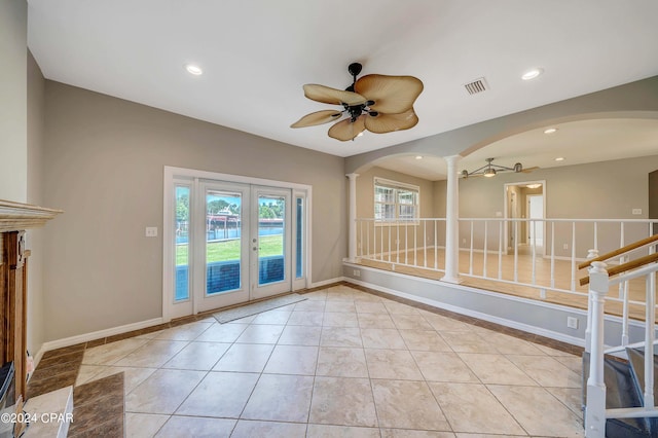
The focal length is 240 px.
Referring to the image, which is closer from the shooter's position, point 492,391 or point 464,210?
point 492,391

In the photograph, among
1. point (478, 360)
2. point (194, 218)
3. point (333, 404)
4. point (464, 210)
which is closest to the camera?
point (333, 404)

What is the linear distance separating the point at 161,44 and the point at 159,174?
161 centimetres

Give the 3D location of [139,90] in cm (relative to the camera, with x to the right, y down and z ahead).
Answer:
(-209, -141, 260)

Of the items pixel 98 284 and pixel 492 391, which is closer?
pixel 492 391

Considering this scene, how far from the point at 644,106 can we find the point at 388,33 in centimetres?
259

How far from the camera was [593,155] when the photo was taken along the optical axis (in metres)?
5.25

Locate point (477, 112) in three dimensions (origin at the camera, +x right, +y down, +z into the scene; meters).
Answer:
(1.88, -1.35, 2.99)

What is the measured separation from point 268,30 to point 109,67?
1660mm

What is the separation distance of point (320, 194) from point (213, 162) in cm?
206

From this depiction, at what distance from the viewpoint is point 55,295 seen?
7.94 ft

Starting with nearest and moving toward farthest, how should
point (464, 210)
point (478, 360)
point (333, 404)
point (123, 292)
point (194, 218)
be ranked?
point (333, 404), point (478, 360), point (123, 292), point (194, 218), point (464, 210)

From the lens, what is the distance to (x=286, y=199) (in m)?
4.36

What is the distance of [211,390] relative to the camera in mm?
1883

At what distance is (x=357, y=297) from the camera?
4086 mm

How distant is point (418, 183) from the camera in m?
8.07

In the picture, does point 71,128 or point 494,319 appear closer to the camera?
point 71,128

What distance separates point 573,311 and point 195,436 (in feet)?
12.1

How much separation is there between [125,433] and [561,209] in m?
9.06

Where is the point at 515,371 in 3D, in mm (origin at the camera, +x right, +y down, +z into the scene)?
(1669, 1366, 2109)

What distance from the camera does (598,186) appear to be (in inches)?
226

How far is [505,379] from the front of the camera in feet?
6.58

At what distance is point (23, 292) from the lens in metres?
1.44
